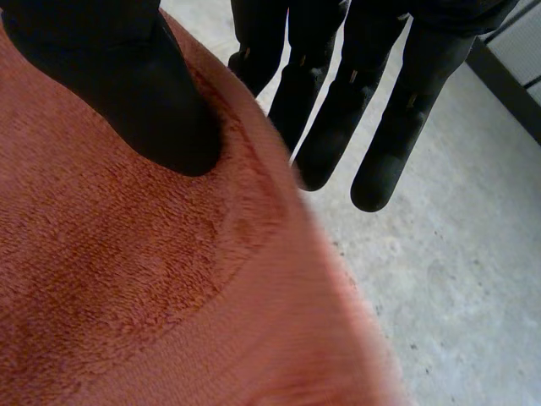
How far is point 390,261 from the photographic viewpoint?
643 millimetres

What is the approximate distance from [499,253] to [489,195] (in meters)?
0.200

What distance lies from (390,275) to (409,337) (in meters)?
0.111

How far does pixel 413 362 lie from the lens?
21.91 inches

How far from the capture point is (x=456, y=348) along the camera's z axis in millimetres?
620

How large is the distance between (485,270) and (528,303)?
14.9cm

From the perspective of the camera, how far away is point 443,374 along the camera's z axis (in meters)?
0.577

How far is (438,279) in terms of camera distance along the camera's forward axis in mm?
686

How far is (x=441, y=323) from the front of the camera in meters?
0.631

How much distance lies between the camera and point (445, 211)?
2.690ft

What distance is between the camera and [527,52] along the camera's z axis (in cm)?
132.3

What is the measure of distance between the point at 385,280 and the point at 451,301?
0.588ft

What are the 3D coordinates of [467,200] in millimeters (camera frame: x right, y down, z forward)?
(540, 2, 894)

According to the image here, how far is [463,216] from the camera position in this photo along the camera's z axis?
84.9cm

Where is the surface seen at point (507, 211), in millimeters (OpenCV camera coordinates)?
(715, 35, 982)

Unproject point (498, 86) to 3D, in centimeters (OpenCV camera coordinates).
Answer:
(99.7, -49.0, 142.3)
